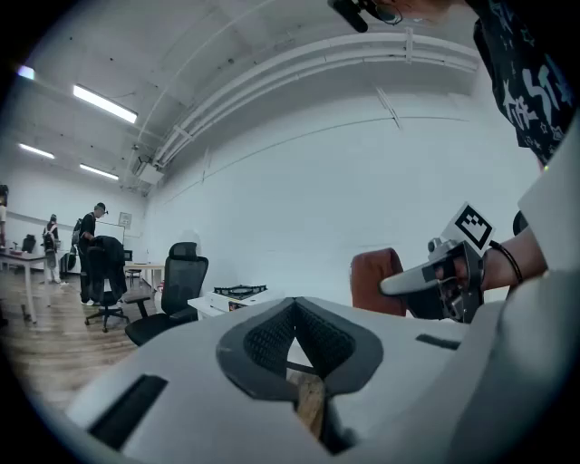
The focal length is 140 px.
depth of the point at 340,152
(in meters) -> 1.04 meters
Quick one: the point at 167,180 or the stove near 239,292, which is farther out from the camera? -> the point at 167,180
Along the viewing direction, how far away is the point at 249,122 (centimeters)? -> 163 centimeters
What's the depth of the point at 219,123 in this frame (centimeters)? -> 204 centimeters
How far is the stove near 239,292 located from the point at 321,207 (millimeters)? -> 814 millimeters
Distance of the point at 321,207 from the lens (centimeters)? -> 104 centimeters
